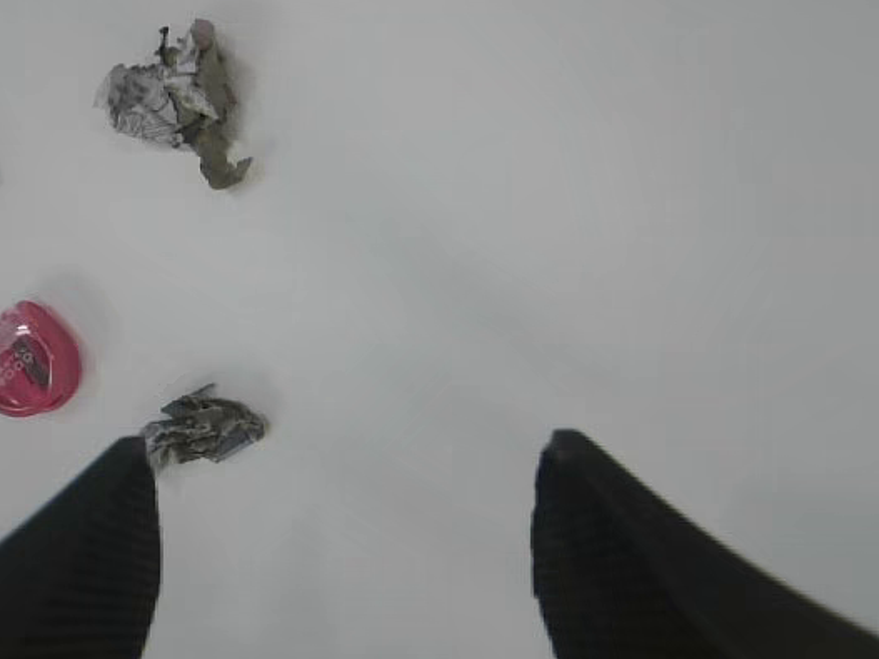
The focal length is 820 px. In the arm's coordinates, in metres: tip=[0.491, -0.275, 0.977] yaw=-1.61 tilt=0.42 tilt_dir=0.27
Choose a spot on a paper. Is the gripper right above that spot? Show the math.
Paper: pixel (172, 100)
Going straight down, the gripper lands at: (397, 338)
Error right in the picture ~ -0.087 m
Error up in the picture ~ 0.092 m
Picture right, in the arm's axes = (cos(yaw), sin(yaw)) = (cos(-1.61), sin(-1.61)) = (-0.039, -0.999)
Picture up, in the arm's axes = (-sin(yaw), cos(yaw)) = (0.999, -0.039)
Move = error right * picture right + error up * picture up = -0.087 * (-0.039, -0.999) + 0.092 * (0.999, -0.039) = (0.095, 0.083) m
Goal = tip + move = (0.491, -0.275) + (0.095, 0.083) = (0.586, -0.192) m
Distance to move = sqrt(0.095**2 + 0.083**2) = 0.126 m
Lined up (within 0.02 m)? 0.126 >= 0.02, so no
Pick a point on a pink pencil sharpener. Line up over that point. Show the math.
Pink pencil sharpener: pixel (20, 366)
Going straight down, the gripper lands at: (397, 338)
Error right in the picture ~ -0.141 m
Error up in the picture ~ -0.010 m
Picture right, in the arm's axes = (cos(yaw), sin(yaw)) = (cos(-1.61), sin(-1.61)) = (-0.039, -0.999)
Picture up, in the arm's axes = (-sin(yaw), cos(yaw)) = (0.999, -0.039)
Move = error right * picture right + error up * picture up = -0.141 * (-0.039, -0.999) + (-0.010) * (0.999, -0.039) = (-0.004, 0.141) m
Goal = tip + move = (0.491, -0.275) + (-0.004, 0.141) = (0.487, -0.134) m
Distance to move = sqrt((-0.004)**2 + 0.141**2) = 0.141 m
Lined up before moving (within 0.02 m)? 0.141 >= 0.02, so no
